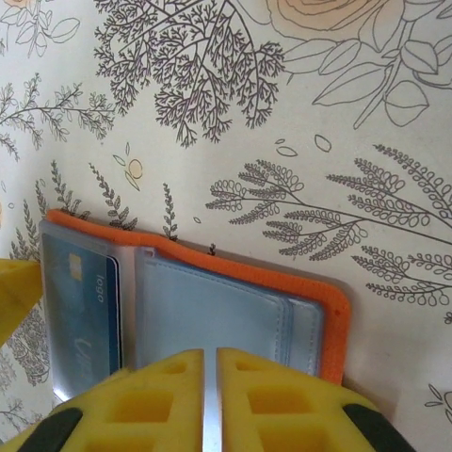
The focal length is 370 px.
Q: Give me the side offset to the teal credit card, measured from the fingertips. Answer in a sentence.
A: Laterally, the teal credit card lies away from the gripper tips by 53 mm left.
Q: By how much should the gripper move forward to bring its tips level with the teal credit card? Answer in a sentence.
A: For the fingertips to be even with the teal credit card, the arm must advance 62 mm.
